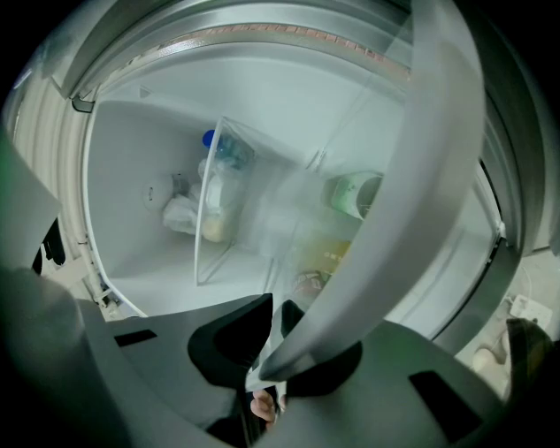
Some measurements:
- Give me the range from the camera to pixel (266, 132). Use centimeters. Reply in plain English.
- In camera coordinates, pixel (266, 132) has a depth of 24.3 centimeters.
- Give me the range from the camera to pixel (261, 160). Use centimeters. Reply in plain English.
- In camera coordinates, pixel (261, 160) has a depth of 47.4 centimeters.
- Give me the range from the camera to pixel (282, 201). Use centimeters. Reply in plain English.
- In camera coordinates, pixel (282, 201) has a depth of 51.1 centimeters.
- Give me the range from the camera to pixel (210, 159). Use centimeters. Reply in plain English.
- In camera coordinates, pixel (210, 159) has a depth of 22.2 centimeters.
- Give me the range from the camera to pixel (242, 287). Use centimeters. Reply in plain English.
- In camera coordinates, pixel (242, 287) has a depth of 37.7 centimeters.
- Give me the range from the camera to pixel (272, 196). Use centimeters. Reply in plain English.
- In camera coordinates, pixel (272, 196) has a depth of 51.0 centimeters.
